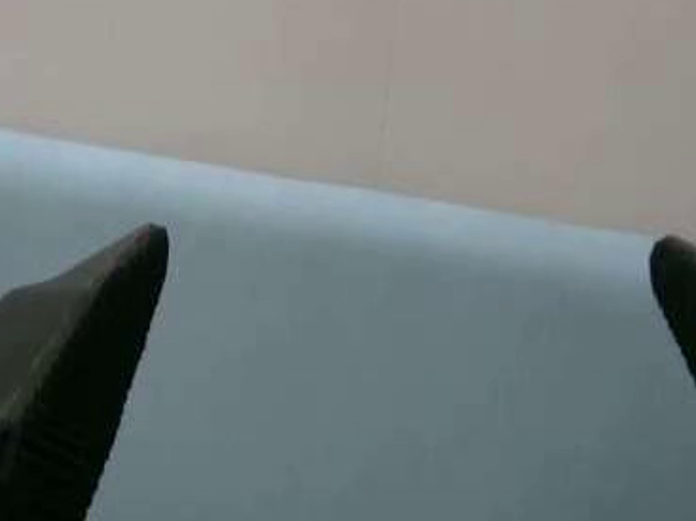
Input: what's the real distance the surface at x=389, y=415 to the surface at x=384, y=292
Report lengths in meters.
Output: about 0.061 meters
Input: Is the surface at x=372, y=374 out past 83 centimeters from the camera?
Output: no
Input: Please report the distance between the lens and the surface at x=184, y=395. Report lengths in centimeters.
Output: about 39.1 centimeters
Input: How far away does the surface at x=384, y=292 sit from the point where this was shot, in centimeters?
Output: about 38.1 centimeters
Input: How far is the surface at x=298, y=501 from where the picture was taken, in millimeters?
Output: about 403 millimeters
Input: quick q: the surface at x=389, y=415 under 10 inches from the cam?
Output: no
